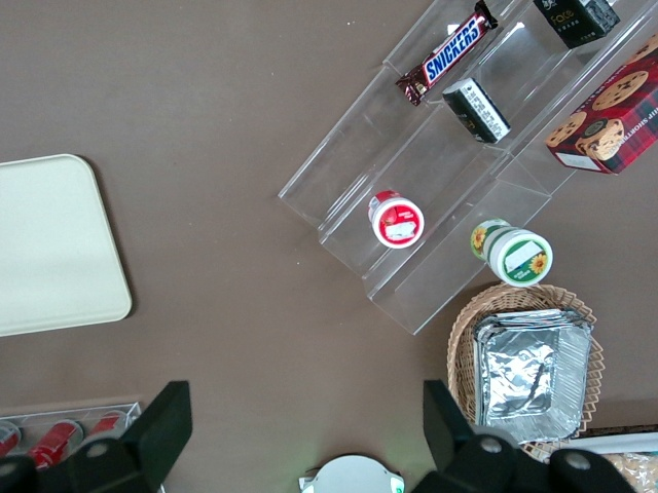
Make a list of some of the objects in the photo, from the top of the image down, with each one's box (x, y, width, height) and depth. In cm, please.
1. chocolate candy bar: [396, 0, 102, 106]; 46.8 cm
2. clear plastic display rack: [280, 0, 378, 334]; 57.8 cm
3. clear plastic bin: [280, 68, 152, 159]; 56.7 cm
4. chocolate candy bar: [443, 78, 67, 65]; 40.2 cm
5. clear plastic bin: [319, 105, 183, 170]; 59.1 cm
6. clear plastic bin: [364, 155, 186, 178]; 57.8 cm
7. white red plastic container: [368, 190, 57, 59]; 39.1 cm
8. white green plastic container: [471, 219, 82, 68]; 38.1 cm
9. wicker basket: [447, 285, 158, 176]; 63.3 cm
10. silver foil package: [474, 309, 118, 134]; 61.3 cm

